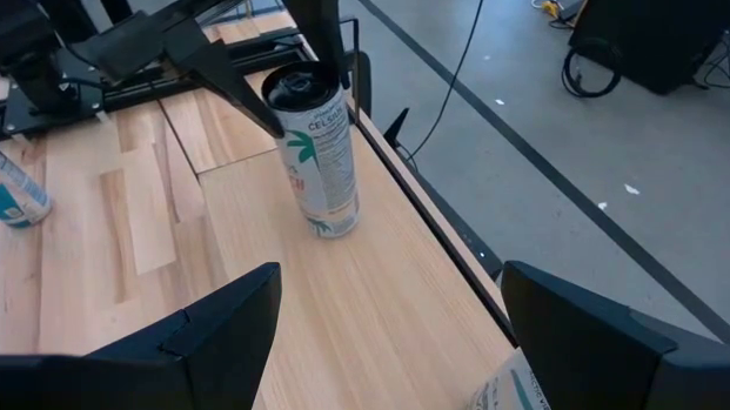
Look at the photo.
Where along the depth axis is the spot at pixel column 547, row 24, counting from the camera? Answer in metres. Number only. 2.446
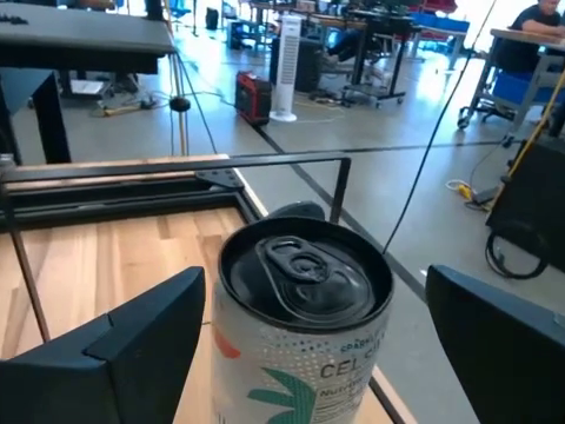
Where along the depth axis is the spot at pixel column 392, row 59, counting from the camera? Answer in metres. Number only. 4.981
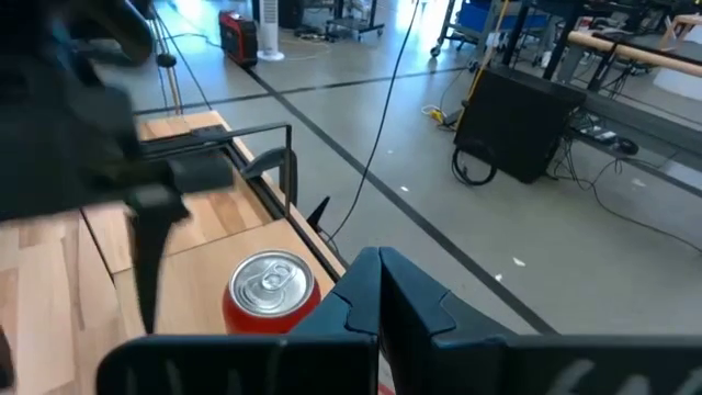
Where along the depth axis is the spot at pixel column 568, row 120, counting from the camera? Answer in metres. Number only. 2.003
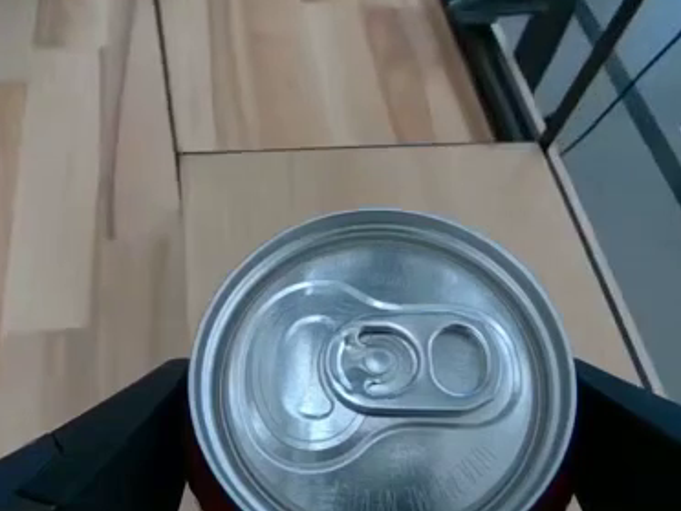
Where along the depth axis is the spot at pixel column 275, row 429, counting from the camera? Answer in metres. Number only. 0.079
